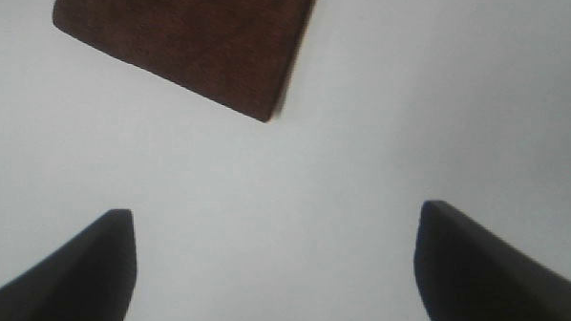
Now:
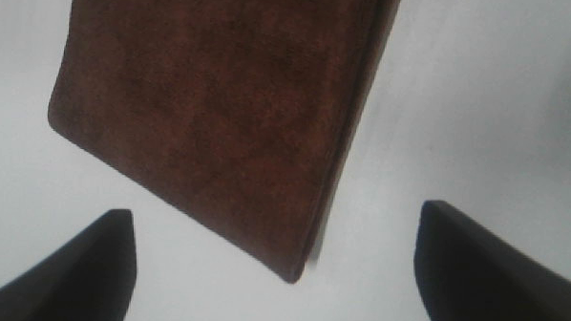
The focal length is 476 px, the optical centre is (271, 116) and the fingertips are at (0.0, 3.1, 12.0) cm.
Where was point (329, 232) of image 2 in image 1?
[293, 85]
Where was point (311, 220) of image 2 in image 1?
[281, 71]
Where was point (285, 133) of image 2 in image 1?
[262, 12]
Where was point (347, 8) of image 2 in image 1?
out of view
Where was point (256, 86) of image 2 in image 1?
out of view
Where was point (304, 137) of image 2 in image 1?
[277, 14]
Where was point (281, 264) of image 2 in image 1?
[257, 107]
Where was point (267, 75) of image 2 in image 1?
out of view
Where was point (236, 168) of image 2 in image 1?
[223, 43]
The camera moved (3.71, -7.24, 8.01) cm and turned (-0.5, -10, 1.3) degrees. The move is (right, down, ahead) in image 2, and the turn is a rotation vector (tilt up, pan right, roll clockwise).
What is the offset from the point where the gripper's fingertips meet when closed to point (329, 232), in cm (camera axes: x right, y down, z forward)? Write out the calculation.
Same point in image 1: (293, 85)
Lens distortion: small
With the camera's turn undone = (293, 85) rotated by (0.5, 10, -1.3) degrees = (377, 79)
Shift in y = 79 − 232 = -153 px
Pixels from centre = 79 − 116 = -37 px
Depth = (focal length × move down − pixels from centre × move ahead) ÷ shift = (476 × (-7.24) − (-37) × 8.01) ÷ (-153) = (-3446.24 − (-296.37)) ÷ (-153) = -3149.87 ÷ (-153) = 20.6 cm
Right of the camera = (x − centre x) × depth ÷ focal length = (329 − 271) × 20.6 ÷ 476 = 2.5 cm
Down from the camera = (y − centre y) × depth ÷ focal length = (232 − 116) × 20.6 ÷ 476 = 5.0 cm
From the fingertips = (right, down, depth) − fingertips = (2.5, 5.0, 20.6) − (0.0, 3.1, 12.0) = (2.5, 1.9, 8.6) cm
Between the fingers? no
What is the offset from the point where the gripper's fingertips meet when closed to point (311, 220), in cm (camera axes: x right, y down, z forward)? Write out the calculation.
Same point in image 1: (281, 71)
Lens distortion: small
With the camera's turn undone = (281, 71) rotated by (0.5, 10, -1.3) degrees = (364, 65)
Shift in y = 65 − 220 = -155 px
Pixels from centre = 65 − 116 = -51 px
Depth = (focal length × move down − pixels from centre × move ahead) ÷ shift = (476 × (-7.24) − (-51) × 8.01) ÷ (-155) = (-3446.24 − (-408.51)) ÷ (-155) = -3037.73 ÷ (-155) = 19.6 cm
Right of the camera = (x − centre x) × depth ÷ focal length = (311 − 271) × 19.6 ÷ 476 = 1.6 cm
Down from the camera = (y − centre y) × depth ÷ focal length = (220 − 116) × 19.6 ÷ 476 = 4.3 cm
From the fingertips = (right, down, depth) − fingertips = (1.6, 4.3, 19.6) − (0.0, 3.1, 12.0) = (1.6, 1.2, 7.6) cm
Between the fingers? no
